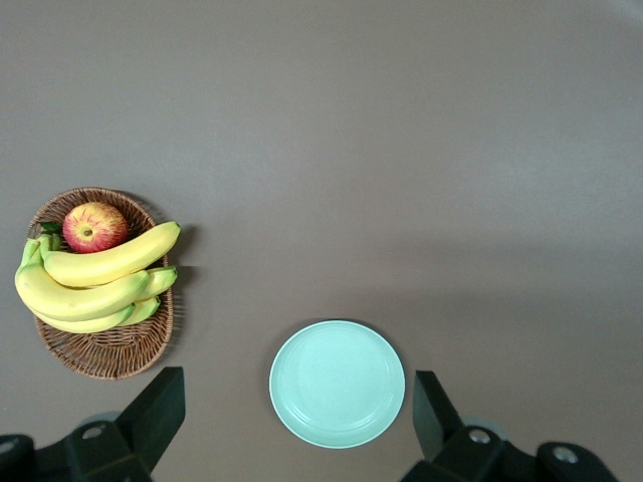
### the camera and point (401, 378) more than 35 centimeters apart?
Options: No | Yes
Yes

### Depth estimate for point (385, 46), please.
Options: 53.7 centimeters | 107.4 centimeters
53.7 centimeters

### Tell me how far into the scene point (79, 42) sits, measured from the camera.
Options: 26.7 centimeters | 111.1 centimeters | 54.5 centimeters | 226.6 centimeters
54.5 centimeters

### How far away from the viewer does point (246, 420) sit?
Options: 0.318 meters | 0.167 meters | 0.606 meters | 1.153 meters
0.606 meters

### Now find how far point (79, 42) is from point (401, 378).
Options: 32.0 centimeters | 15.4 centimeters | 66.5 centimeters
66.5 centimeters

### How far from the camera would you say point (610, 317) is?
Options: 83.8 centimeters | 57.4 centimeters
57.4 centimeters

